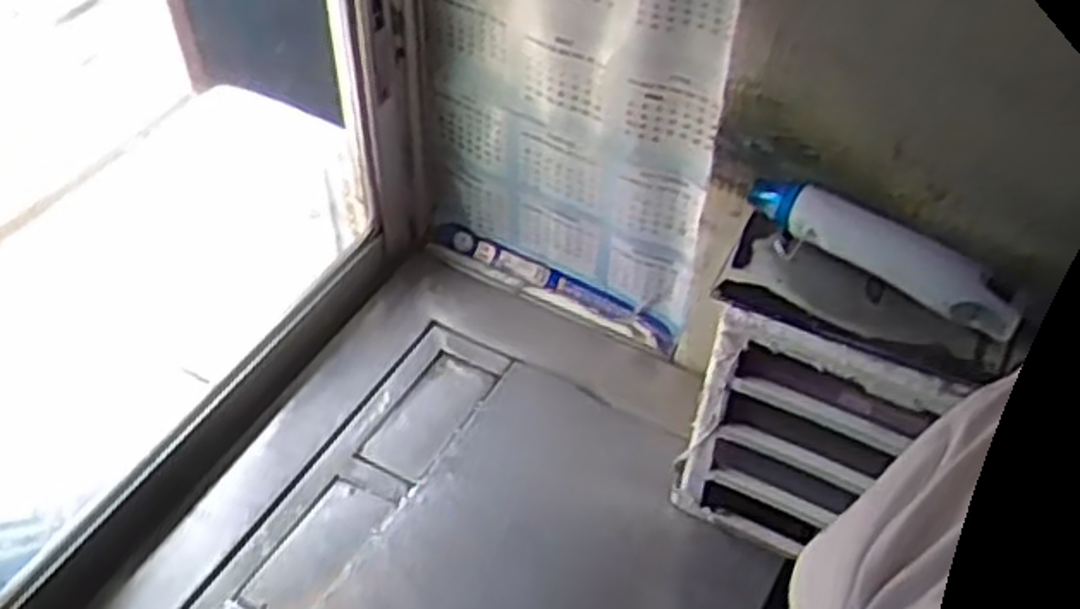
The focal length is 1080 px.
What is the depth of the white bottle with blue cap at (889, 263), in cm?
82.7
